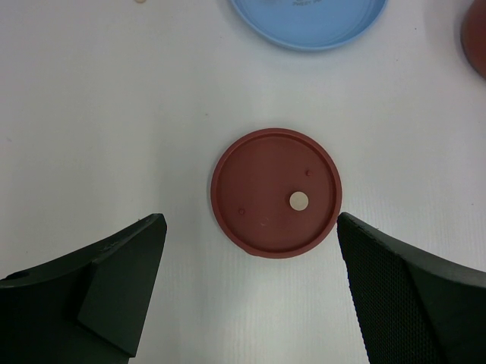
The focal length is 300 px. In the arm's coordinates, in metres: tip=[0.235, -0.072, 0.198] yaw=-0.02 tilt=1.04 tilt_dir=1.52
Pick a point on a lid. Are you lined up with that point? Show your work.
Lid: pixel (277, 193)
Spot straight below the gripper: (241, 227)
Offset right in the image ~ 0.040 m
Offset up in the image ~ 0.037 m
Image right, in the arm's axes = (cos(yaw), sin(yaw)) = (cos(-0.02), sin(-0.02)) = (1.000, -0.020)
Image up, in the arm's axes = (-sin(yaw), cos(yaw)) = (0.020, 1.000)
Move = offset right * image right + offset up * image up = 0.040 * (1.000, -0.020) + 0.037 * (0.020, 1.000) = (0.041, 0.036) m
New position = tip + move = (0.235, -0.072) + (0.041, 0.036) = (0.276, -0.036) m
Length of the move = sqrt(0.041**2 + 0.036**2) = 0.055 m
Lined up (within 0.02 m)? 0.055 >= 0.02, so no
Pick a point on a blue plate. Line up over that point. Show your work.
Blue plate: pixel (311, 26)
Spot straight below the gripper: (241, 227)
Offset right in the image ~ 0.085 m
Offset up in the image ~ 0.243 m
Image right, in the arm's axes = (cos(yaw), sin(yaw)) = (cos(-0.02), sin(-0.02)) = (1.000, -0.020)
Image up, in the arm's axes = (-sin(yaw), cos(yaw)) = (0.020, 1.000)
Move = offset right * image right + offset up * image up = 0.085 * (1.000, -0.020) + 0.243 * (0.020, 1.000) = (0.090, 0.241) m
New position = tip + move = (0.235, -0.072) + (0.090, 0.241) = (0.325, 0.169) m
Length of the move = sqrt(0.090**2 + 0.241**2) = 0.257 m
Lined up before the move (within 0.02 m)? 0.257 >= 0.02, so no
